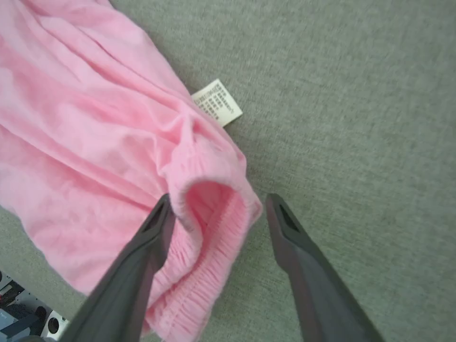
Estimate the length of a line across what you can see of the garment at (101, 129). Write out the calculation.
Physical size ≈ 12.8 cm
Endpoints: (17, 215), (167, 63)
Size in pixels = √((167 − 17)² + (215 − 63)²) = 214 px
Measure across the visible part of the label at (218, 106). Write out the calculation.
Physical size ≈ 2.6 cm
Endpoints: (204, 87), (230, 122)
Size in pixels = √((230 − 204)² + (122 − 87)²) = 44 px
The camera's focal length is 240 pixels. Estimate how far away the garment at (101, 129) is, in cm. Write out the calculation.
Distance from the camera = focal length × physical size ÷ size in pixels = 240 × 12.8 ÷ 214 = 14.4 cm
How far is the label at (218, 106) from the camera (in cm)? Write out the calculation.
Distance from the camera = focal length × physical size ÷ size in pixels = 240 × 2.6 ÷ 44 = 14.2 cm
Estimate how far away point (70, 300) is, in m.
0.162
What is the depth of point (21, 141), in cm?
15.0
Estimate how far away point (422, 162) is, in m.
0.114
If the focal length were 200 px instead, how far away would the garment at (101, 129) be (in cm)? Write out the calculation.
Distance from the camera = focal length × physical size ÷ size in pixels = 200 × 12.8 ÷ 214 = 12.0 cm
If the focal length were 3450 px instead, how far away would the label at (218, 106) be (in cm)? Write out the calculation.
Distance from the camera = focal length × physical size ÷ size in pixels = 3450 × 2.6 ÷ 44 = 203.9 cm
